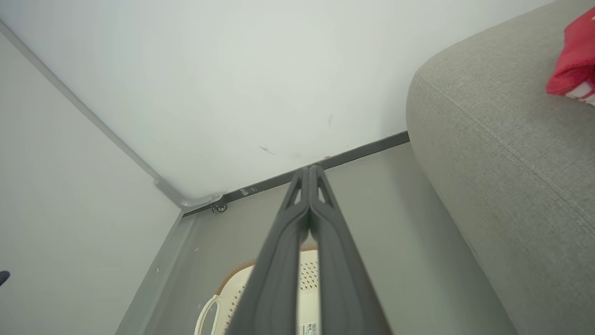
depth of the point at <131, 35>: 25.7 in
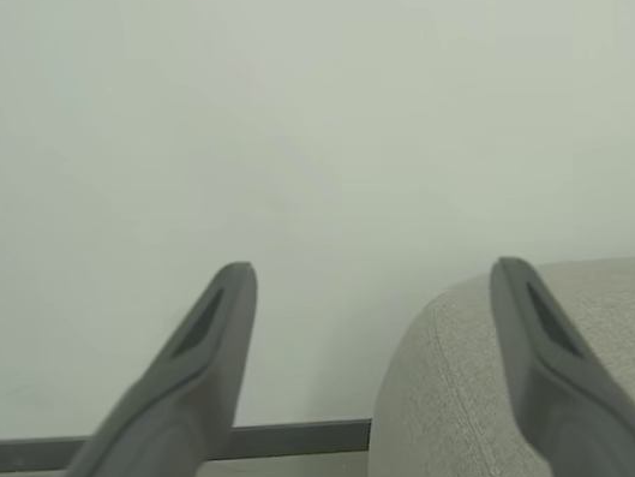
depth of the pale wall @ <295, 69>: 22.4 in
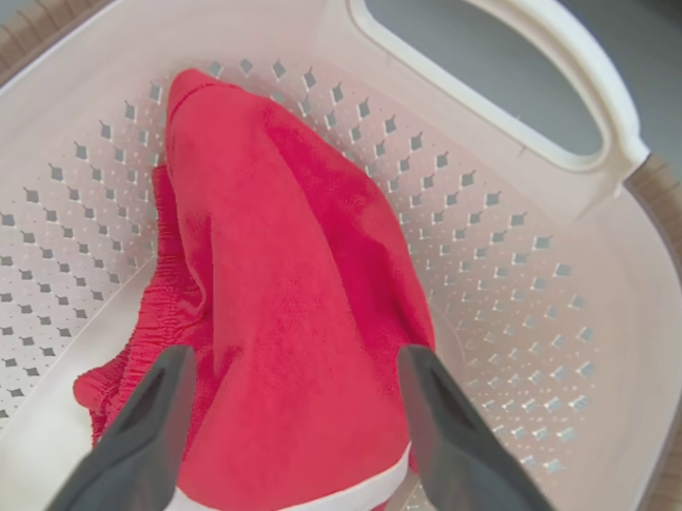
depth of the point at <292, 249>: 7.4 in
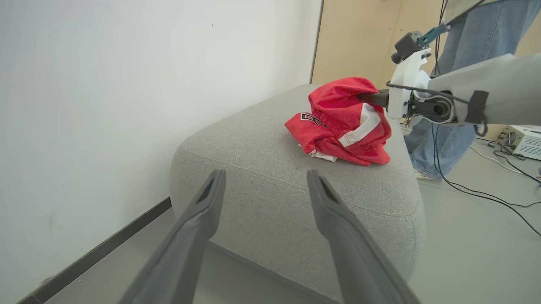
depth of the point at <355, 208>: 14.1 in
